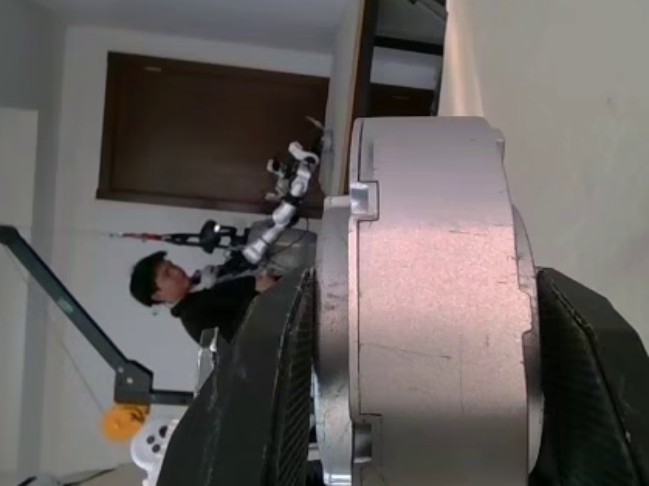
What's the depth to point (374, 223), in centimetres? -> I'd estimate 8.9 cm.
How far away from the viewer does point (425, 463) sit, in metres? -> Approximately 0.083 m.
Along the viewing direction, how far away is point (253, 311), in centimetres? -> Approximately 8.2 cm.
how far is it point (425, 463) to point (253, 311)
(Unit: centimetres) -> That's roughly 3.1 cm.
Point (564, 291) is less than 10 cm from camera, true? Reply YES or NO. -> YES
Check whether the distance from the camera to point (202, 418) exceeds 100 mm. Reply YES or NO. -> NO
